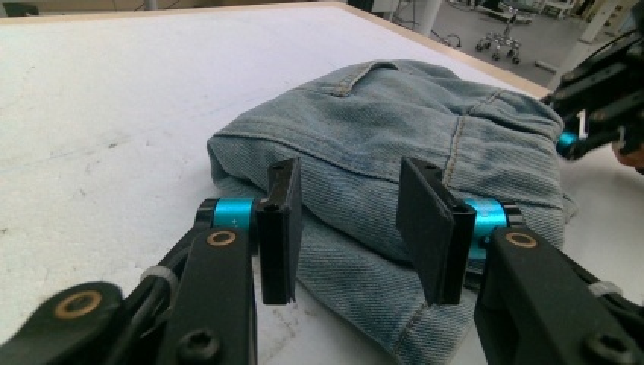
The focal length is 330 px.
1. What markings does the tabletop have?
The white tabletop has faint dark smudges and scuffs.
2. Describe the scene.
A crumpled blue denim garment lies on a white tabletop, with two black gripper fingers in front of it. Part of another black robotic device is at the right edge. Behind the table is a grey floor with the wheeled base of a chair.
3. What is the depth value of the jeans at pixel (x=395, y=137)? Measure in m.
That's 0.143 m.
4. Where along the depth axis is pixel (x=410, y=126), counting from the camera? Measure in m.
About 0.149 m.
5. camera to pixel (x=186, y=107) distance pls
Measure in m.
About 0.241 m.
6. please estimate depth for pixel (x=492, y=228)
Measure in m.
About 0.070 m from the camera.
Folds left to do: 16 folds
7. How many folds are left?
16 folds
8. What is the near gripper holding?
Nothing is gripped; its jaws are open in front of the denim garment.
